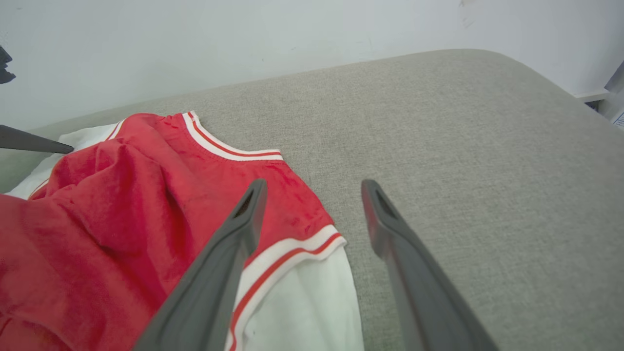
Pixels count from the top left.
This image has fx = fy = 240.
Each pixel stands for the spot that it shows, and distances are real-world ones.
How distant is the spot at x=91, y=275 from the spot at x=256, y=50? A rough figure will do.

That's roughly 48 centimetres.

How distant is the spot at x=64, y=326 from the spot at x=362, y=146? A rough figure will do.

That's roughly 23 centimetres.

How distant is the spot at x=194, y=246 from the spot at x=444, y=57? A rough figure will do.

That's roughly 39 centimetres.

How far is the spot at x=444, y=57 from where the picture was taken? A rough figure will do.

That's 34 centimetres.

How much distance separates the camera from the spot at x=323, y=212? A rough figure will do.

17 centimetres or so.

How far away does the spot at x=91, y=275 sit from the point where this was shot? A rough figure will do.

About 14 centimetres.

